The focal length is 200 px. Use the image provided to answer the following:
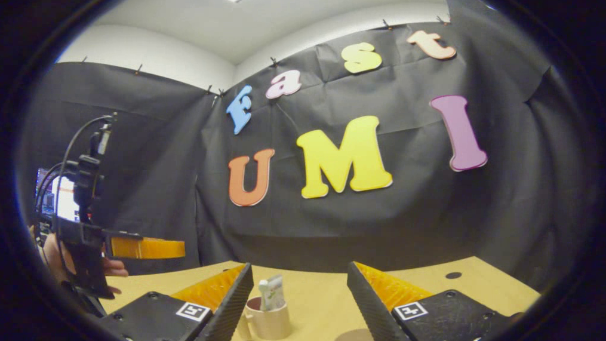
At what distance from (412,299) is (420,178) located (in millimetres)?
558

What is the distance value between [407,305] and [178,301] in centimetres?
12.0

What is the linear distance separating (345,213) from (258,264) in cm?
50.8

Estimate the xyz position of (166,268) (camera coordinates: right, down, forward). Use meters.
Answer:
(-0.863, 0.682, 0.813)

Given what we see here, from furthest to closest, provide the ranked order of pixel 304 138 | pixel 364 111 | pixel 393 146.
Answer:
pixel 304 138 → pixel 364 111 → pixel 393 146

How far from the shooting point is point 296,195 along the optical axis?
779 mm

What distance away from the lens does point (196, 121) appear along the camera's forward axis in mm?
1319

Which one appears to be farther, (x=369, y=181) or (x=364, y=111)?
(x=364, y=111)

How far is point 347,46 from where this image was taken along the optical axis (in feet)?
2.866

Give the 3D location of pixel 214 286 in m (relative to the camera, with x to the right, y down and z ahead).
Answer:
(-0.060, 0.087, 0.095)

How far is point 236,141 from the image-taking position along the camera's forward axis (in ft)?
3.606

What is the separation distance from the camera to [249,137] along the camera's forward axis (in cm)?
104.4

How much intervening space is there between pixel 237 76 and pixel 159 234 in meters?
2.060

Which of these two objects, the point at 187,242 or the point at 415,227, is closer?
the point at 415,227

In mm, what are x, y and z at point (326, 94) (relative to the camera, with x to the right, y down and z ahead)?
(111, -415, 851)

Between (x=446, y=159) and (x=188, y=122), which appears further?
(x=188, y=122)

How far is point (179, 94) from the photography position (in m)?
1.197

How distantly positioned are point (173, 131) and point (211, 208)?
0.713 m

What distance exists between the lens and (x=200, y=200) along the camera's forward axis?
3.700 feet

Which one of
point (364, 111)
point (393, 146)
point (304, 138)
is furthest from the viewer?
point (304, 138)

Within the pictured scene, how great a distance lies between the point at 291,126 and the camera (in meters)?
0.894

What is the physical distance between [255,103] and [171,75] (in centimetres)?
123.9

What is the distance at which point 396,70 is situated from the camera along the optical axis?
27.31 inches
